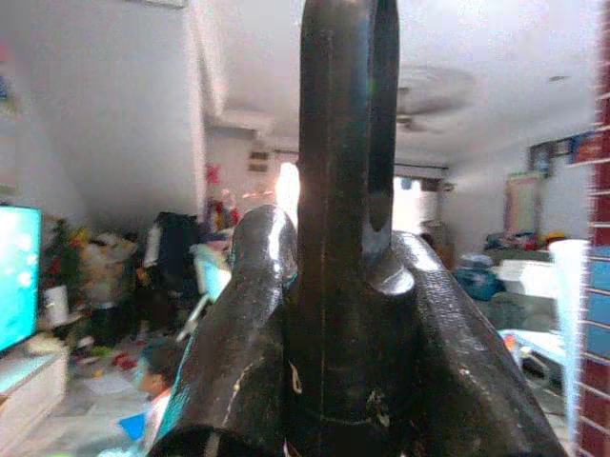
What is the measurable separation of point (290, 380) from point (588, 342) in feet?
2.28

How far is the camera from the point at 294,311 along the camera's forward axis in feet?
0.21

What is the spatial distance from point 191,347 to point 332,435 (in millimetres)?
26

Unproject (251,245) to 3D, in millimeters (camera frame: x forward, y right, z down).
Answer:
(78, -11, 3)

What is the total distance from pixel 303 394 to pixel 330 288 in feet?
0.06

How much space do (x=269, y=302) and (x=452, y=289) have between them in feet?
0.10

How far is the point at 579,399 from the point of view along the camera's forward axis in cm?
59.9

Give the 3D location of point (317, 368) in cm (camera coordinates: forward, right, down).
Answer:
(6.2, 0.2, 2.2)

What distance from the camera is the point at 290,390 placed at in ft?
0.21

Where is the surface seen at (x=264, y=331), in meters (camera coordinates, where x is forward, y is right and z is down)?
(0.059, -0.007, 0.016)

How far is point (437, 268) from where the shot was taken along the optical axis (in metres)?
0.07

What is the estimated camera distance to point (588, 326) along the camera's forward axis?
59.0cm

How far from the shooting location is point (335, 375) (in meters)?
0.06

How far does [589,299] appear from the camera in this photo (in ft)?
1.94

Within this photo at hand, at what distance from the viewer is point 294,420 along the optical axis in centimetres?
6.4

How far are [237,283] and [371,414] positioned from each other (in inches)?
1.20

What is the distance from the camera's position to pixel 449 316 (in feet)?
0.20

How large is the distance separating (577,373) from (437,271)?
27.62 inches
